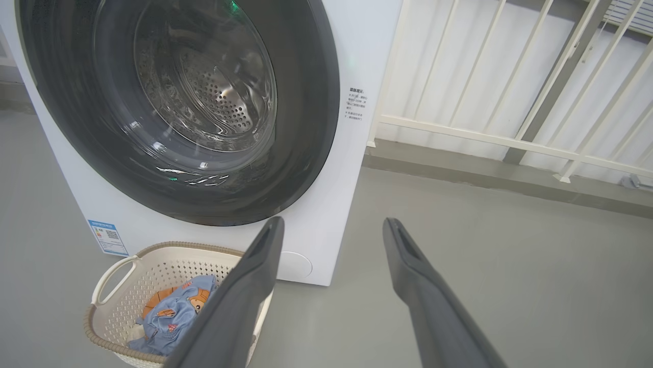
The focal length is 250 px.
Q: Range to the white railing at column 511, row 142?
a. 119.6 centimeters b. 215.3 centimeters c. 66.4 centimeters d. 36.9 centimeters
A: a
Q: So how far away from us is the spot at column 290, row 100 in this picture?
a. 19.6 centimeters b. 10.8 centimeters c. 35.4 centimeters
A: c
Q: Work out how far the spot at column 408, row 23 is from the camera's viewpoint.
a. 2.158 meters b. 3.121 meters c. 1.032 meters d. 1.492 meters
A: c
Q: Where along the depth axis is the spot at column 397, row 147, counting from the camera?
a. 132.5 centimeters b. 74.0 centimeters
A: a
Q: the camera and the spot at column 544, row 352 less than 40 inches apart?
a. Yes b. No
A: a
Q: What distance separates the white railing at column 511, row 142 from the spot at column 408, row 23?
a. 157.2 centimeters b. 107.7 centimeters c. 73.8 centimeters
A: c
